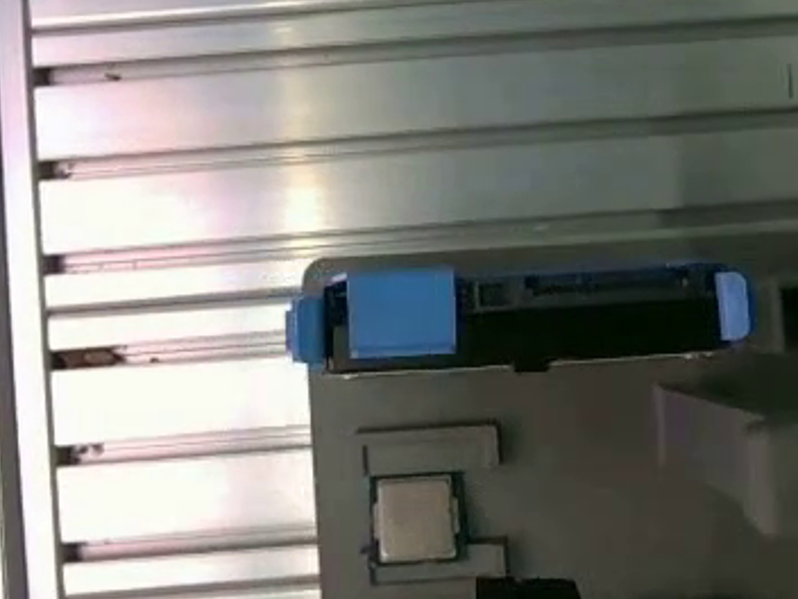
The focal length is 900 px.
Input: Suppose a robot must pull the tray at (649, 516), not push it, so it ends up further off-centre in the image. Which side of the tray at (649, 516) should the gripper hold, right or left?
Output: right
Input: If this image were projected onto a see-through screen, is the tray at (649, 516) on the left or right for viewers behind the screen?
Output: left
